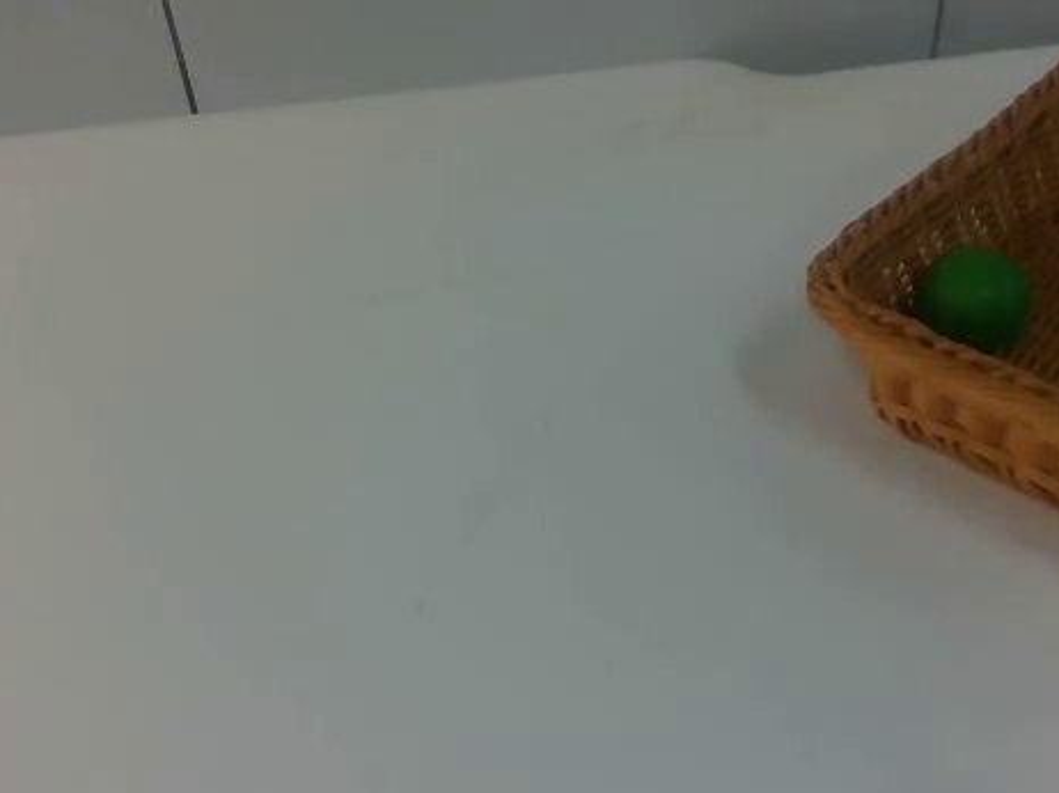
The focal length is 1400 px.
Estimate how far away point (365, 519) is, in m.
0.540
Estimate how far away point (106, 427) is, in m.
0.580
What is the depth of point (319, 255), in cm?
65.1
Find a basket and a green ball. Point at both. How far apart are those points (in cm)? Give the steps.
Basket: at (1014, 427), depth ≈ 49.5 cm
Green ball: at (973, 294), depth ≈ 54.0 cm
Offset across the image ≈ 5.5 cm
Depth offset = 54.0 - 49.5 = 4.5 cm
Straight-line distance = √(offset across the image² + depth offset²) = √(5.5² + 4.5²) = 7.1 cm
